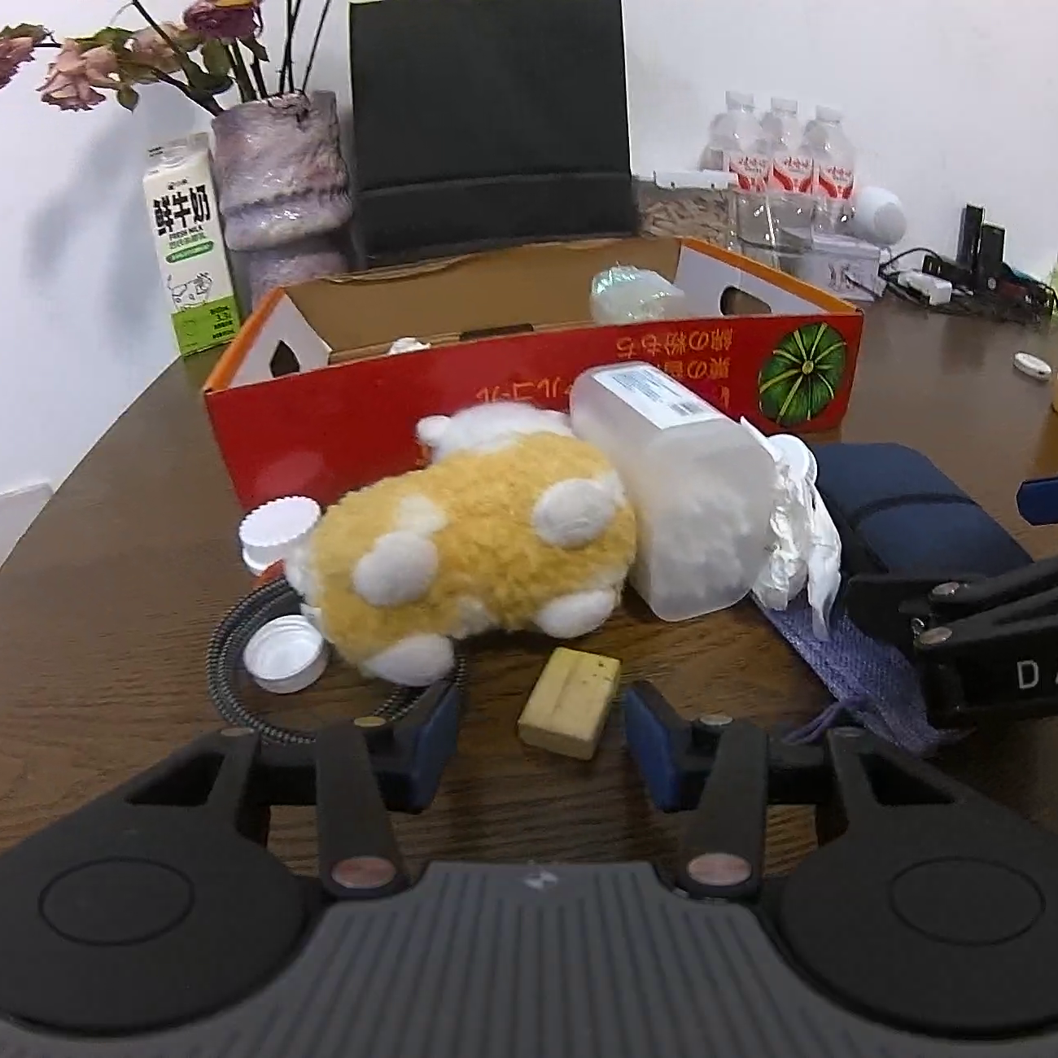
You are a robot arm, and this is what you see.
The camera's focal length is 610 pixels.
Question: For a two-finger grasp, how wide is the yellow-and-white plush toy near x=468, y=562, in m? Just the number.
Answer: 0.098

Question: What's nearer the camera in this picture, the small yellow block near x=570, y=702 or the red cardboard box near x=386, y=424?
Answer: small yellow block

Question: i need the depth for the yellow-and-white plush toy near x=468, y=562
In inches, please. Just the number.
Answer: 6.4

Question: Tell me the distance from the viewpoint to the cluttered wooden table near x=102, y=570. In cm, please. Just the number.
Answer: 25.3

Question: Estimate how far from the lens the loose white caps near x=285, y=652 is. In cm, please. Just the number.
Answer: 19.1

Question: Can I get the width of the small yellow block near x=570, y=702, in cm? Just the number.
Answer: 2.3

